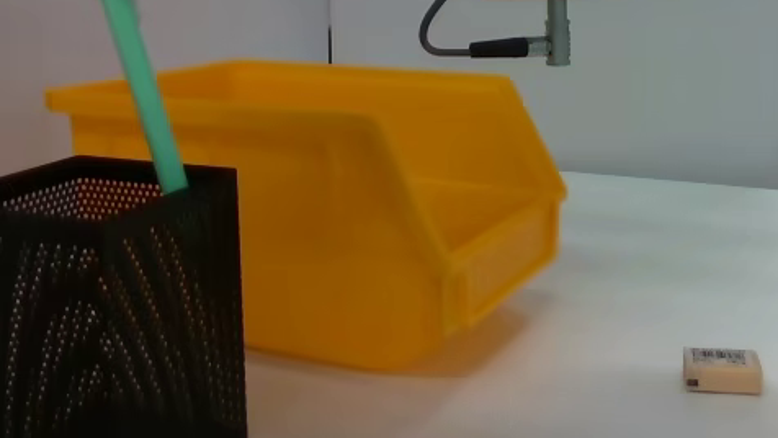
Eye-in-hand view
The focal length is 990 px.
Say the depth of the pen holder at 121,306. Give it in cm. Tell me briefly.
Answer: That's 32.1 cm.
Teleop here, how wide is the eraser at 731,371 so I can set the jaws (cm)? Tell me briefly.
Answer: The eraser at 731,371: about 1.9 cm.
Give the depth of the eraser at 731,371 relative to the camera. Give it in cm. Tell me briefly.
Answer: 43.0 cm from the camera.
What is the maximum extent of the eraser at 731,371 (cm)? Tell me briefly.
Answer: Roughly 3.3 cm.
camera to the yellow bin at 401,192 distance pls
Give it in cm. Tell me briefly.
Answer: Approximately 41.1 cm.
What's the as-the-crow-flies distance from the pen holder at 121,306 to the yellow bin at 401,192 (cm)? Tell me briefly.
Answer: Approximately 12.3 cm.
